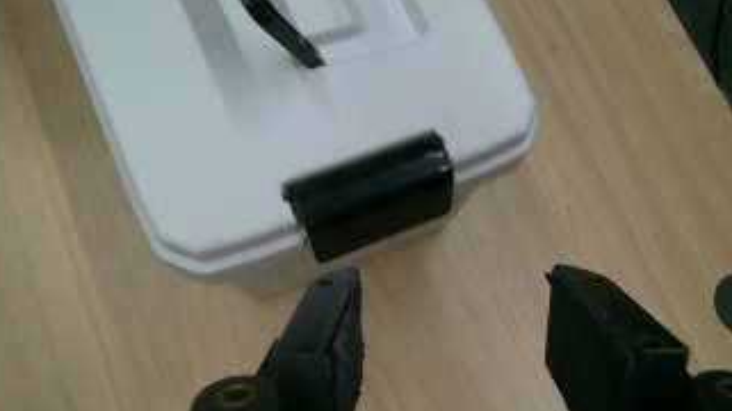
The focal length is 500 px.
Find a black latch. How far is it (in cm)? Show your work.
Pixel: (372, 206)
Edges: (299, 225), (453, 168)
Apparent span = √((453 - 299)² + (225 - 168)²) = 164 px
True span ≈ 6.8 cm
Depth = focal length × true span / apparent span = 500 × 6.8 / 164 = 20.7 cm
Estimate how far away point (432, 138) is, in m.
0.210
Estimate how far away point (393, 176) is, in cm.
20.4
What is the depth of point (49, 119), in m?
0.332
